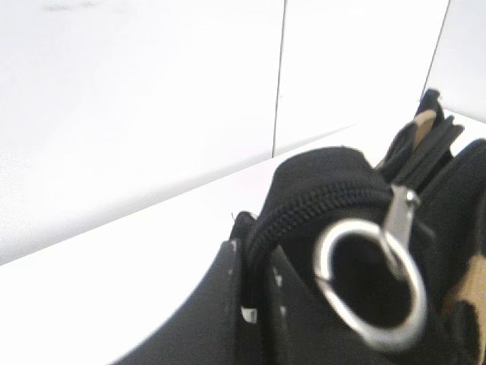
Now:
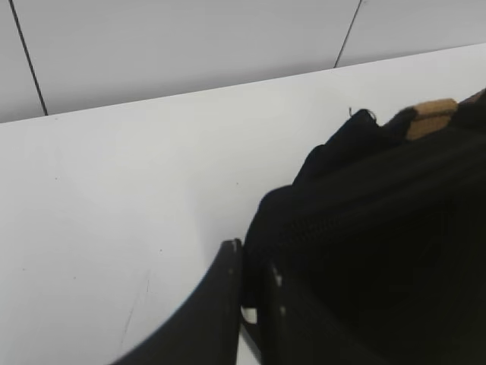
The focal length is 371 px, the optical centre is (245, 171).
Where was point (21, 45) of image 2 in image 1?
out of view
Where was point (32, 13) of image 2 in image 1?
out of view
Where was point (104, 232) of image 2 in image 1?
out of view
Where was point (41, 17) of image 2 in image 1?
out of view
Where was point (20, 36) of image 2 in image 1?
out of view
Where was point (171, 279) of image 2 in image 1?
out of view
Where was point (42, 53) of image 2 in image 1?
out of view
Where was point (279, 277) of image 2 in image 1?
on the gripper
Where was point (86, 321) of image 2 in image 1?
out of view
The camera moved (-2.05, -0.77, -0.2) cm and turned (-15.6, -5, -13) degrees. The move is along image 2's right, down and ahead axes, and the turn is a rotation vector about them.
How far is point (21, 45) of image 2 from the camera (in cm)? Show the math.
Match in image 1: out of view, so can't triangulate
Depth by eye ~ 36.0 cm
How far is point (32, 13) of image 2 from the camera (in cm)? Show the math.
Match in image 1: out of view, so can't triangulate
Depth by eye ~ 34.1 cm
